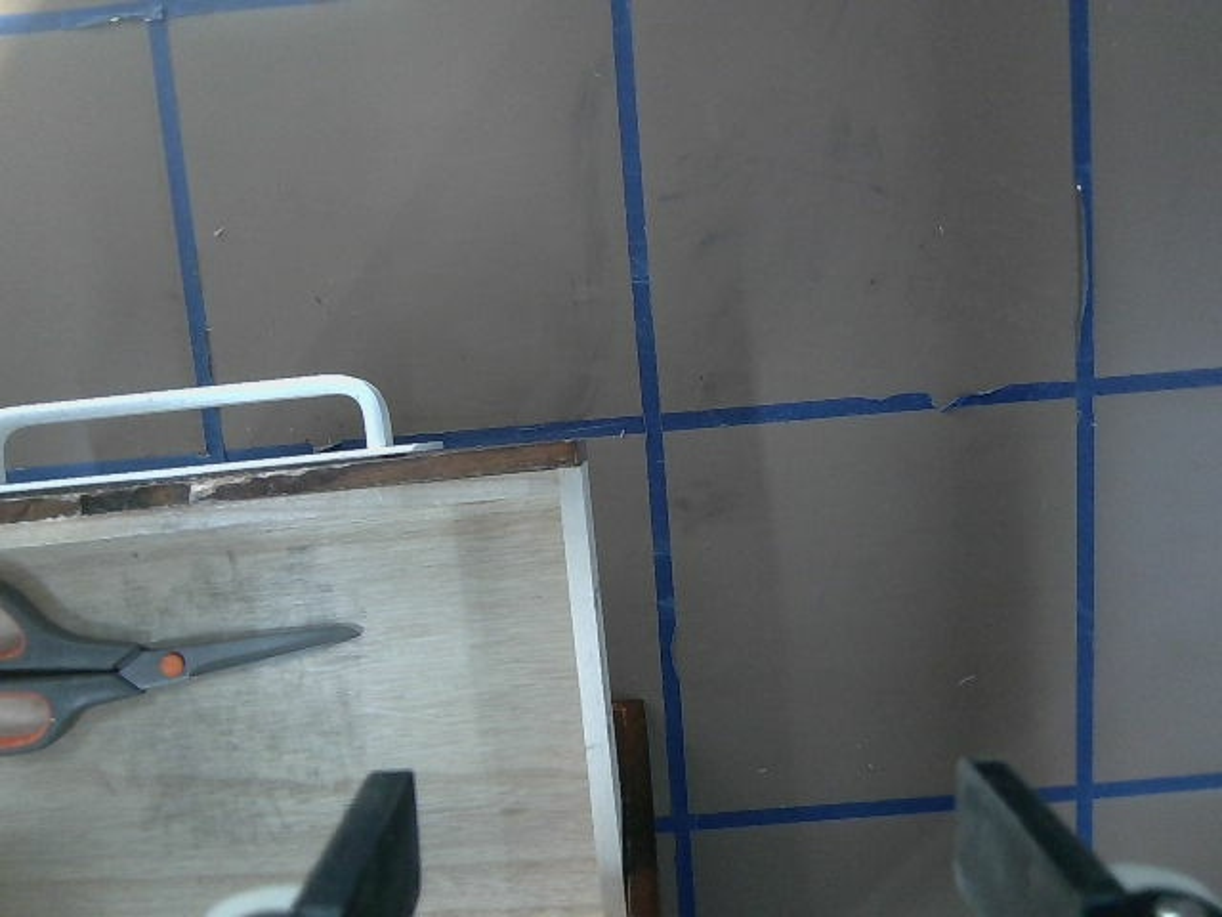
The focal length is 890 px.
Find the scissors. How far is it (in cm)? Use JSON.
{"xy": [58, 673], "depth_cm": 38.2}
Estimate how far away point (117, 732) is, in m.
0.389
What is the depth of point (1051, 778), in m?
0.511
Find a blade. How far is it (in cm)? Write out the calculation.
Location: (159, 667)
Endpoints: (121, 674), (345, 624)
Size in pixels = sqrt((345 - 121)^2 + (674 - 624)^2) = 230 px
True size: about 9.8 cm
Distance from the camera = focal length * true size / size in pixels = 890 * 9.8 / 230 = 37.9 cm
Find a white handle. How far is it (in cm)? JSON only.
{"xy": [308, 386], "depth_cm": 34.7}
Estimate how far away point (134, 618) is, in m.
0.386
